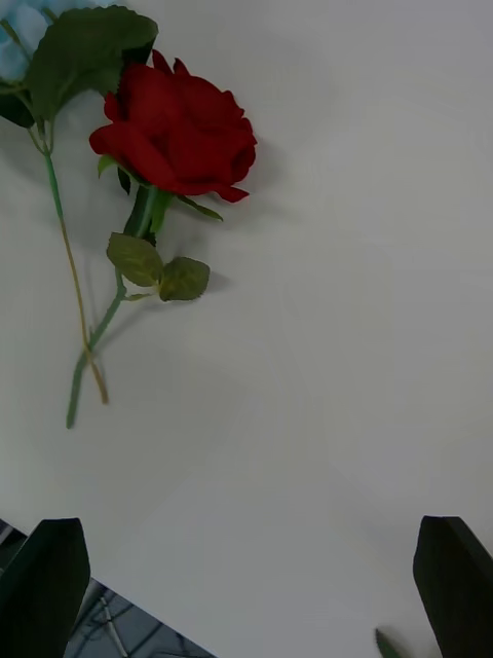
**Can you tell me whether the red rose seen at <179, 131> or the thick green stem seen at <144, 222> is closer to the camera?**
red rose

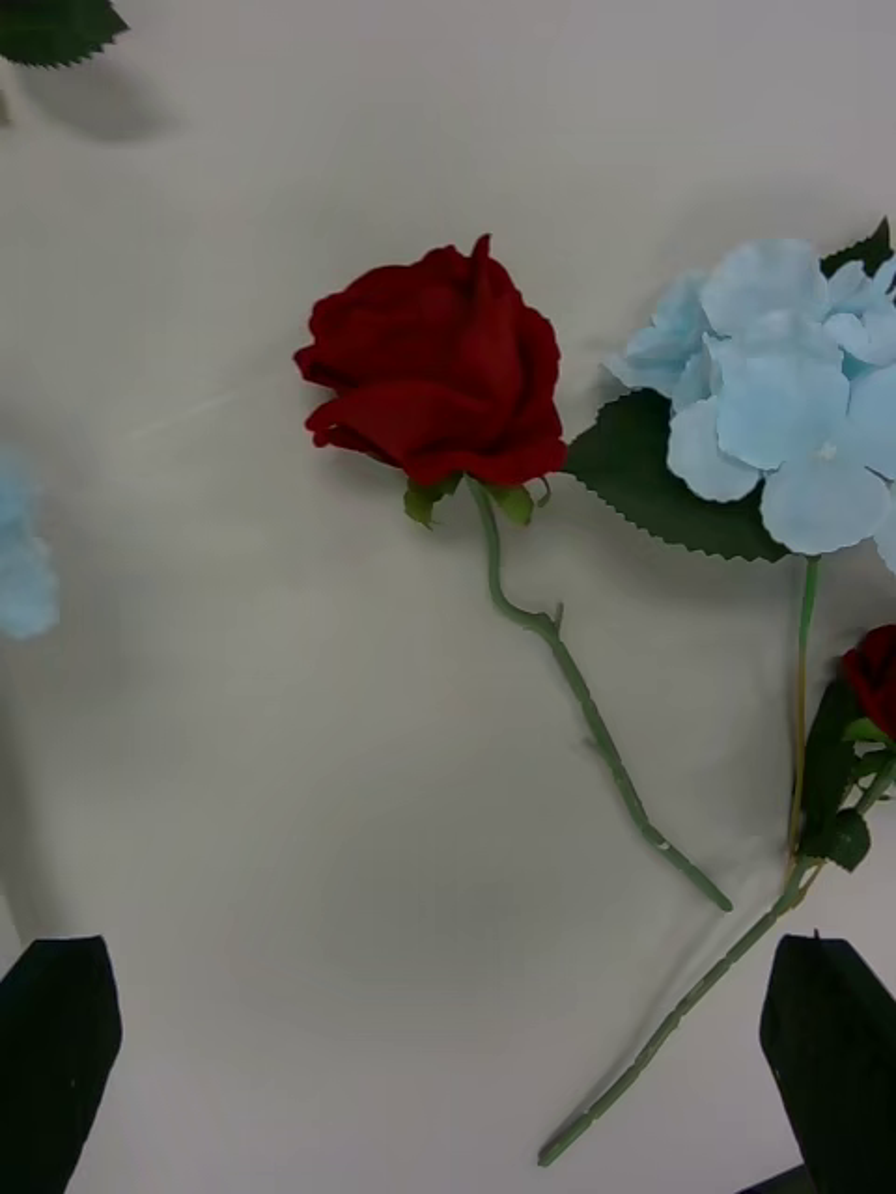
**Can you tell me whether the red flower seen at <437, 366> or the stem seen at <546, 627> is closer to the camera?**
red flower

